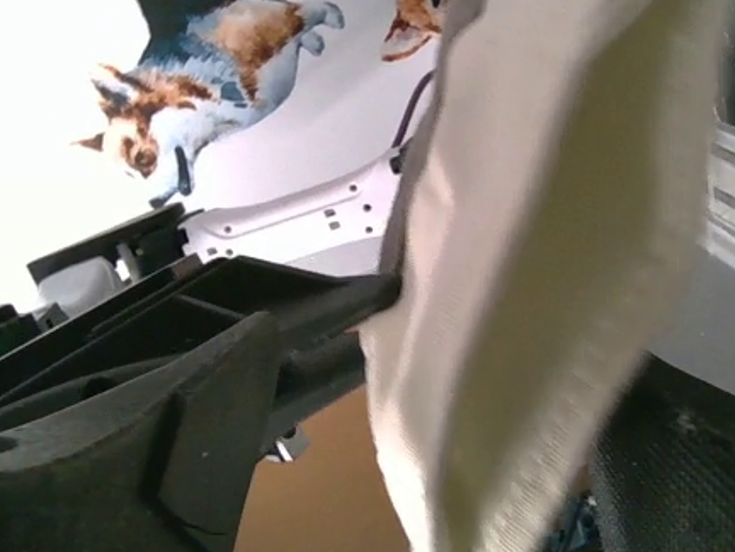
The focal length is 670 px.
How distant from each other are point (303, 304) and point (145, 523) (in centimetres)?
11.0

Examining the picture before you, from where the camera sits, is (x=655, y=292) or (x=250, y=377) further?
(x=250, y=377)

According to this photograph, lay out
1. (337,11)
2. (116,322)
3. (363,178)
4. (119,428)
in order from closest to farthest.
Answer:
(119,428) < (116,322) < (363,178) < (337,11)

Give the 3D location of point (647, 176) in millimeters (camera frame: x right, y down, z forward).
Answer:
(29, -10, 67)

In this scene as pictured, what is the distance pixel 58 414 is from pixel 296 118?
73.5 centimetres

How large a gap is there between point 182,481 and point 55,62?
2.404ft

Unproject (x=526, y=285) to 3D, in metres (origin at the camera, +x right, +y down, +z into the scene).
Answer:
(0.019, 0.001, 0.079)

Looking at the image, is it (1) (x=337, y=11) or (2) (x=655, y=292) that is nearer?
(2) (x=655, y=292)

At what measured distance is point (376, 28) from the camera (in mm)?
767

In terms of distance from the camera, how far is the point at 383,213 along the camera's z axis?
50.7 cm

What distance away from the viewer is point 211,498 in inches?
4.17

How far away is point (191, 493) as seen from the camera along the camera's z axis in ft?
0.321

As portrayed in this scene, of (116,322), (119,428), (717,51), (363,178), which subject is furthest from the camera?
(363,178)

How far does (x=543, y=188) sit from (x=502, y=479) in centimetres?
4.4

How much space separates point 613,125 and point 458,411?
0.141 ft

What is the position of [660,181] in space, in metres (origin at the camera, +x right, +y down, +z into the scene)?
(0.030, -0.010, 0.066)

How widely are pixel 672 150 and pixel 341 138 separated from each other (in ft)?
2.545

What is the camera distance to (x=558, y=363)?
3.19 inches

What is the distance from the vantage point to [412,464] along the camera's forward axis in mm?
99

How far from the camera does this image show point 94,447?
77mm

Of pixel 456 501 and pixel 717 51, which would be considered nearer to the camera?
pixel 717 51

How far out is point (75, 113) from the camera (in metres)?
0.743

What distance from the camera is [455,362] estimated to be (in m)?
0.086
